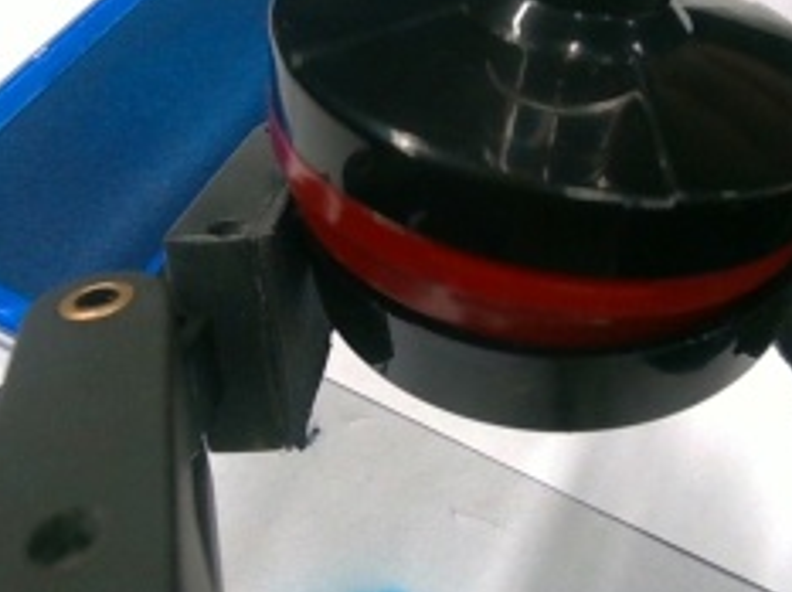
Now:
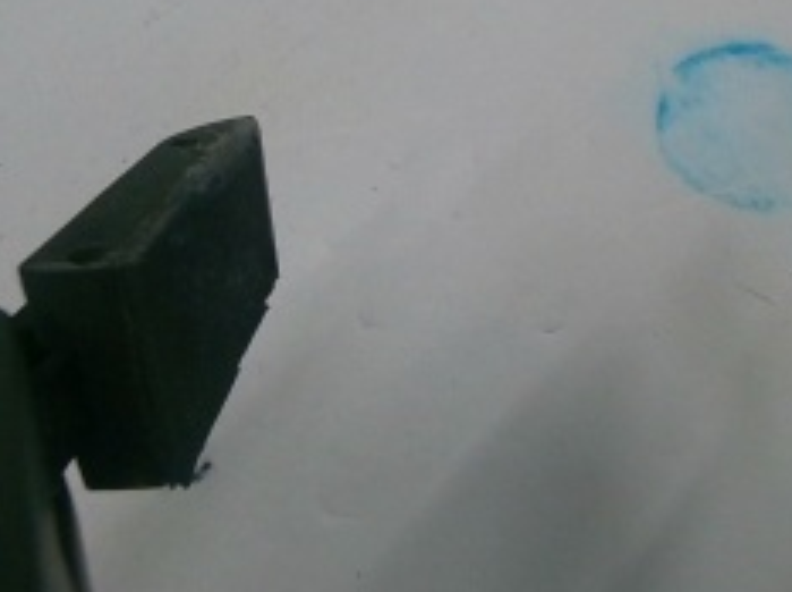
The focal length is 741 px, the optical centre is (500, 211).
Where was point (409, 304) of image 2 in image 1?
out of view
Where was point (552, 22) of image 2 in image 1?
hidden
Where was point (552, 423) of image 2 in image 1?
out of view
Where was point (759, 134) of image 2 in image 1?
out of view
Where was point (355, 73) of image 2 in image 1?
out of view
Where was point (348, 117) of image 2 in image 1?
out of view
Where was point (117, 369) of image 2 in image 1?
on the gripper
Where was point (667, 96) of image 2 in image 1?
out of view
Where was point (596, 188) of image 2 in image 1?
out of view
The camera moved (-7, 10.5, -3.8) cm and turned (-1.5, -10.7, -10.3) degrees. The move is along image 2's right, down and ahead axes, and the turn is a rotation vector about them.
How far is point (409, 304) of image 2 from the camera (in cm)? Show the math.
In image 1: out of view, so can't triangulate
Depth ≈ 14.9 cm
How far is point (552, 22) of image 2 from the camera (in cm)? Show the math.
In image 1: hidden, so can't triangulate
Depth ≈ 19.2 cm
